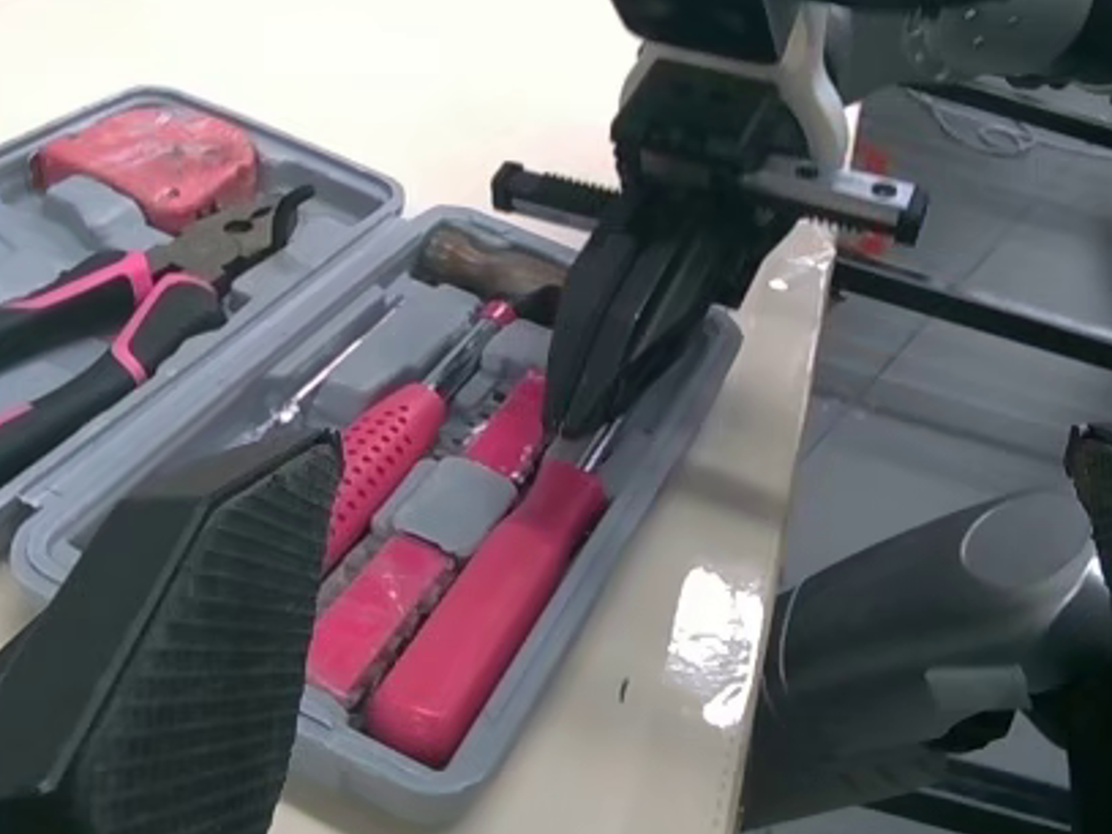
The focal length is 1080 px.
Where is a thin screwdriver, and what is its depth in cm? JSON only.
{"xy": [429, 704], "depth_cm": 22.6}
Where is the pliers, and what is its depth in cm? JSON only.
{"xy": [167, 290], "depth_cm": 31.1}
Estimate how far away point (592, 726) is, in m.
0.245
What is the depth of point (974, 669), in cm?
40.8
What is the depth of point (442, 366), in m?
0.319
